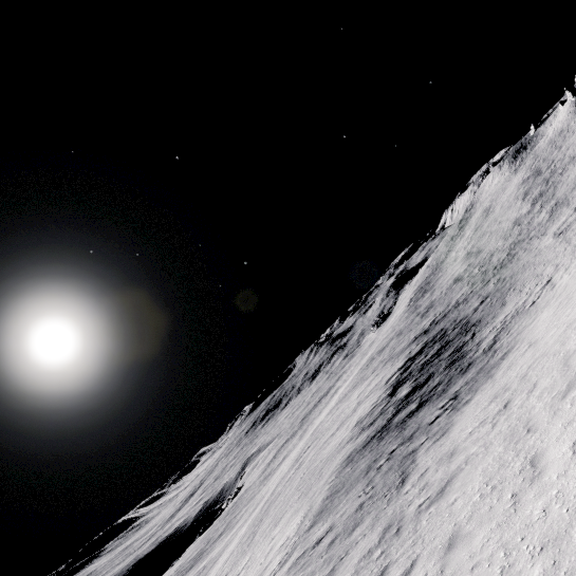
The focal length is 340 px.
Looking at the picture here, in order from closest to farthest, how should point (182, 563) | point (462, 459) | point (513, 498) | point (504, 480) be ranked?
point (513, 498), point (504, 480), point (462, 459), point (182, 563)

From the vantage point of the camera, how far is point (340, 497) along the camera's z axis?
48.3 ft

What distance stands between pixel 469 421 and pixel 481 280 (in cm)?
3196

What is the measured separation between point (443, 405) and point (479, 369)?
2.73 metres

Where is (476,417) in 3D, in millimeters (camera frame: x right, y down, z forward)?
(6272, 4329, 11011)

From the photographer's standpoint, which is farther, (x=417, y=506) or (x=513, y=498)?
(x=417, y=506)

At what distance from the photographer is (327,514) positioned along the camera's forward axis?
14248 mm

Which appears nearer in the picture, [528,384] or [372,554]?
[372,554]

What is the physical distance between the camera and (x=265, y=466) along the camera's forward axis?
3070 inches

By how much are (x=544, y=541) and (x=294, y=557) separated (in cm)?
1155

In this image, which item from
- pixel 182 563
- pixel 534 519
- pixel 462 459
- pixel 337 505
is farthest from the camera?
pixel 182 563

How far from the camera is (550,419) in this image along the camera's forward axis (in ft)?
22.8

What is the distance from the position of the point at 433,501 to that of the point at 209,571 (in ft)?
141

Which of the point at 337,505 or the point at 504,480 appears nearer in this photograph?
the point at 504,480

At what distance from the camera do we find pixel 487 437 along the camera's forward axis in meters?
9.05

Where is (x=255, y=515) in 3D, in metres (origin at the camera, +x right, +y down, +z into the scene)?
(-3.31, 23.78, 35.28)

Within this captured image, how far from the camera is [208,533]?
6581cm

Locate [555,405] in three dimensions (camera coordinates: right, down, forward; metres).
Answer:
(5.89, 2.59, 7.23)

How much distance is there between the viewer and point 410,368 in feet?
89.4

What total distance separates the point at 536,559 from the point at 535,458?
2.51 meters

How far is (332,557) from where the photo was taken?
10.5 m

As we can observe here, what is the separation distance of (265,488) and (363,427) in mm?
41459

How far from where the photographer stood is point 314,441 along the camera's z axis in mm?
35144
